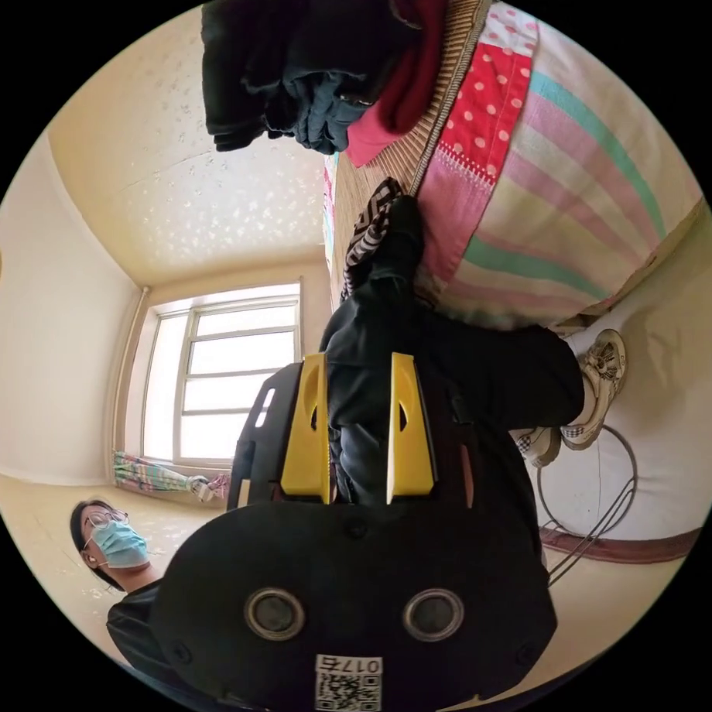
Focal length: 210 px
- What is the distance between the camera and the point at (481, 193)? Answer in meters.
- 0.131 m
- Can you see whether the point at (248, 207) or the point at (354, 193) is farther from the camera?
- The point at (248, 207)
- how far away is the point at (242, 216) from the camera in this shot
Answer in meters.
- 1.752 m
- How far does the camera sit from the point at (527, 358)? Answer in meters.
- 0.282 m
